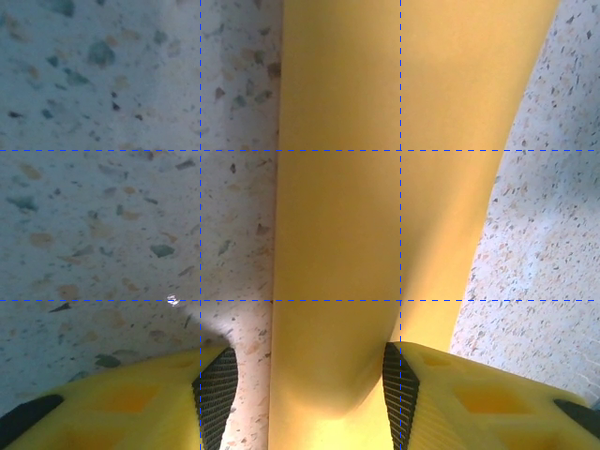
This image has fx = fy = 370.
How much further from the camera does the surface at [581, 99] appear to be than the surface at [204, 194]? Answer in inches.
2.2
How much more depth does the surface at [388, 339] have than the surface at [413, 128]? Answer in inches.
1.0
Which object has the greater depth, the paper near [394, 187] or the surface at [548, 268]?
surface at [548, 268]
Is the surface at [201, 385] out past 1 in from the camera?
Yes.
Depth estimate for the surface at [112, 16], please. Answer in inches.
2.1
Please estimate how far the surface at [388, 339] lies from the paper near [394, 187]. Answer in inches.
1.9
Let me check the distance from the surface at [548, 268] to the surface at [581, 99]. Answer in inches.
3.2
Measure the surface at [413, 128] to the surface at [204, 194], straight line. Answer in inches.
1.9
